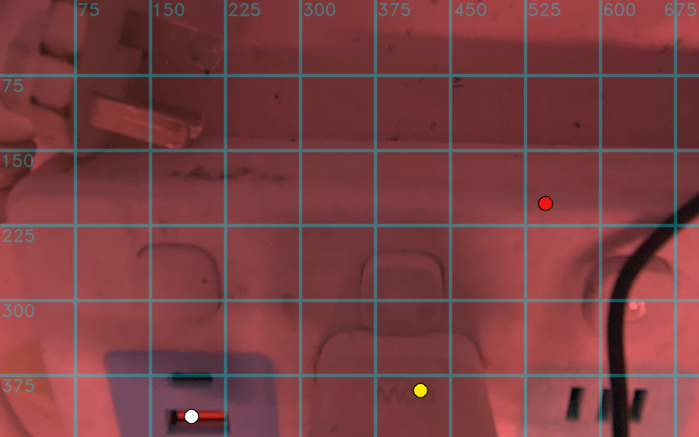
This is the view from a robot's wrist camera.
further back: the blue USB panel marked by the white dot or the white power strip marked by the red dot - The blue USB panel
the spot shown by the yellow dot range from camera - 0.091 meters
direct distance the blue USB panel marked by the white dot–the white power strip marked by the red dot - 0.084 meters
